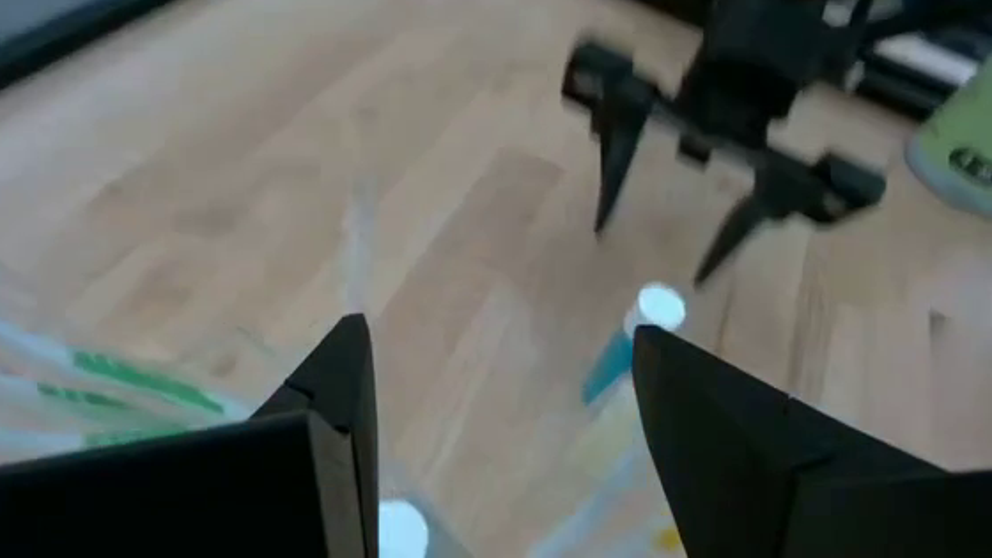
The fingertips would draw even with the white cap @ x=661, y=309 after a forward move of 140 mm.
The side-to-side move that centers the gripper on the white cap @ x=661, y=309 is 65 mm right.
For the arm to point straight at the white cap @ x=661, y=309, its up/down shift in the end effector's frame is 62 mm down.
